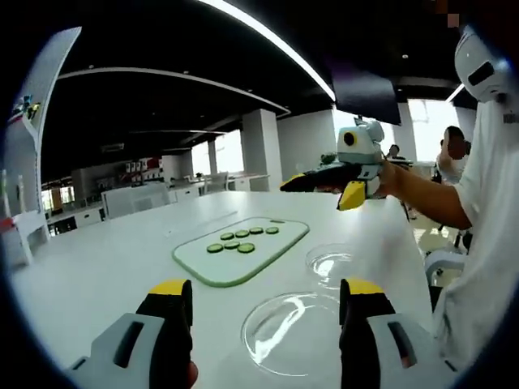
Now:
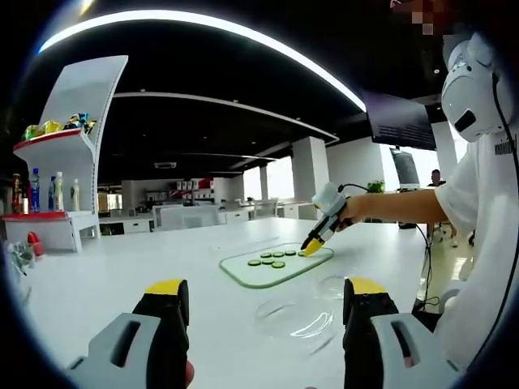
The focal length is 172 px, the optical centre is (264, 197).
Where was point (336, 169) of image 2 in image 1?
[286, 142]
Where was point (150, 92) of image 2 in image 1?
[99, 68]
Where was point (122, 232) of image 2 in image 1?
[74, 226]
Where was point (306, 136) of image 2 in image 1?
[257, 109]
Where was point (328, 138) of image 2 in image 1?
[280, 111]
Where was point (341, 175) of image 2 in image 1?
[292, 147]
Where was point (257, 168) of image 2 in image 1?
[205, 143]
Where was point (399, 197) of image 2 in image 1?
moved
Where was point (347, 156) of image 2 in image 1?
[298, 129]
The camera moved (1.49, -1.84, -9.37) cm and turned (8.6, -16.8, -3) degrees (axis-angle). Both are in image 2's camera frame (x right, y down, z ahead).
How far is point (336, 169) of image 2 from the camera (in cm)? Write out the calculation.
Same point in image 1: (286, 142)
Lens distortion: small
With the camera's turn undone = (286, 142) rotated by (-8.6, 16.8, 3) degrees = (341, 169)
Disparity in x = 341 - 336 = 5 px, too small to triangulate
Estimated depth: about 518.1 cm
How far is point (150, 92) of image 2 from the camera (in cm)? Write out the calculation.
Same point in image 1: (99, 68)
Lens distortion: too large to triangulate
Estimated depth: about 174.0 cm
